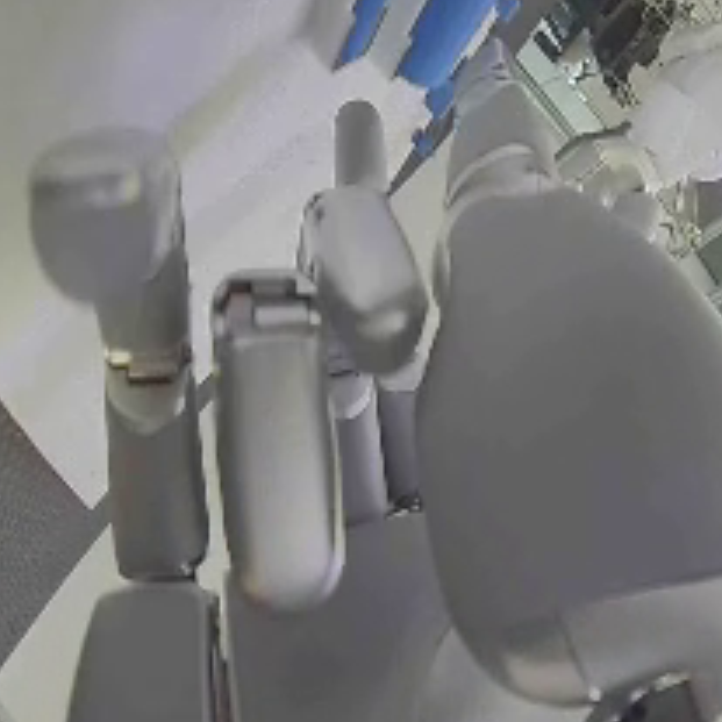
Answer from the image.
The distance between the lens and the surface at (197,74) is 10cm.
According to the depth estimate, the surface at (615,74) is 136cm from the camera.
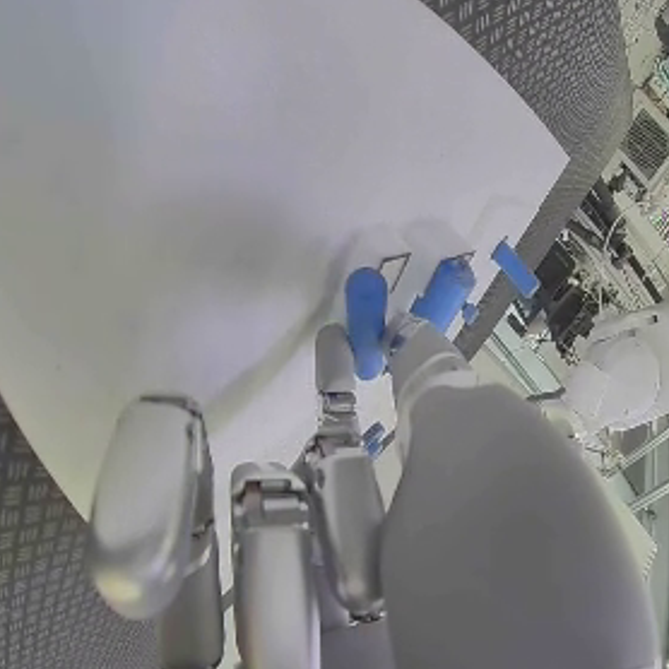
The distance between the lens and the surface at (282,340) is 13cm.
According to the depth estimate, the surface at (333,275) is 13cm from the camera.
